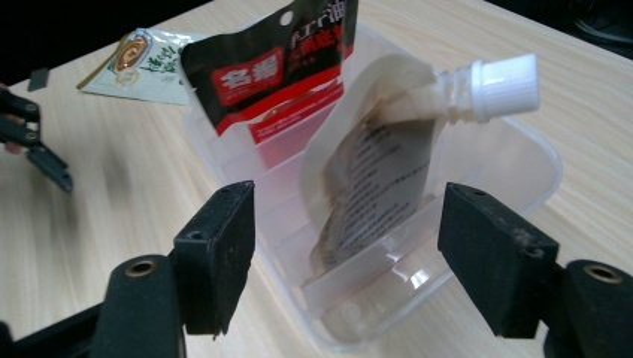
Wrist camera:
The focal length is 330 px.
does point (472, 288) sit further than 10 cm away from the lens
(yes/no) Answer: no
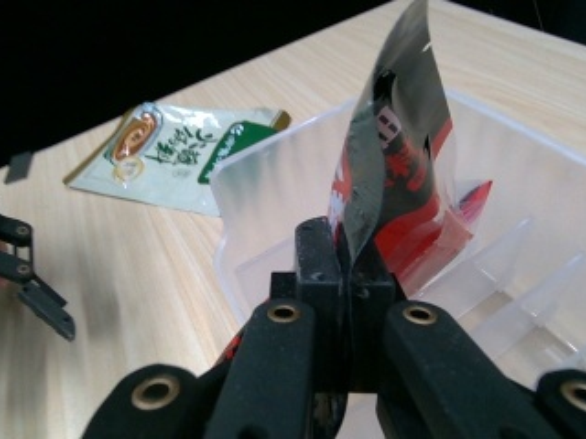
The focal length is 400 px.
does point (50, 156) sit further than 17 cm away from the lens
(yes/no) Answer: yes
